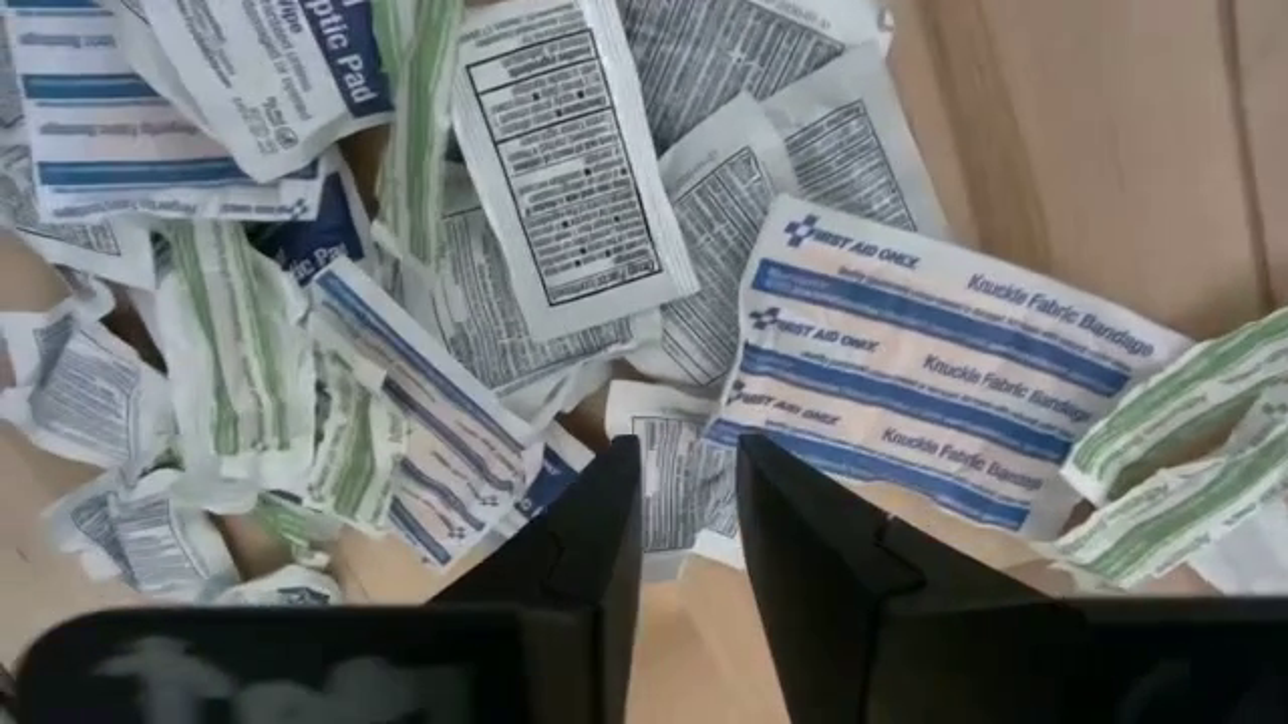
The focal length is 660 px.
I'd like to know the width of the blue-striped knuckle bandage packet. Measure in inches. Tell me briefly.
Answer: Approximately 2.0 inches.
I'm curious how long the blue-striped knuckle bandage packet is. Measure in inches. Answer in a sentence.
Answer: I'd put the blue-striped knuckle bandage packet at 3.0 inches.
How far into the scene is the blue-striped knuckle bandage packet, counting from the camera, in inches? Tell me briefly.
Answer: 5.0 inches, roughly.
